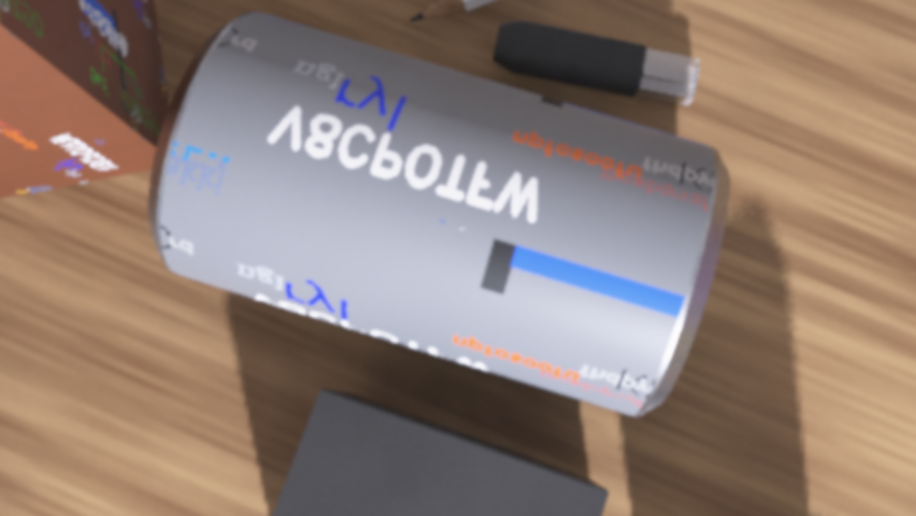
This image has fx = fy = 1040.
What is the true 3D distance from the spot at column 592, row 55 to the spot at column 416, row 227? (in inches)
3.5 in.
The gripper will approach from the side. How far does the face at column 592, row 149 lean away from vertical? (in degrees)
58 deg.
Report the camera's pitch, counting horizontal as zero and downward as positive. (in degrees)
81 deg.
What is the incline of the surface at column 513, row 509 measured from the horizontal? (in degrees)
0 deg.
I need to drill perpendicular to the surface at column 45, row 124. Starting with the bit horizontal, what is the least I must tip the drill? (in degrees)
0 deg.
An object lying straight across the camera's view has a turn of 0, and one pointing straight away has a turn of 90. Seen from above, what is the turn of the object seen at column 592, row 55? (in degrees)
12 deg.
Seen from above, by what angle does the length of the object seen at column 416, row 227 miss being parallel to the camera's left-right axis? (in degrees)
17 deg.
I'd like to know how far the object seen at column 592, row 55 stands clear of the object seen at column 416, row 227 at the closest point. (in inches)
0.8 in.
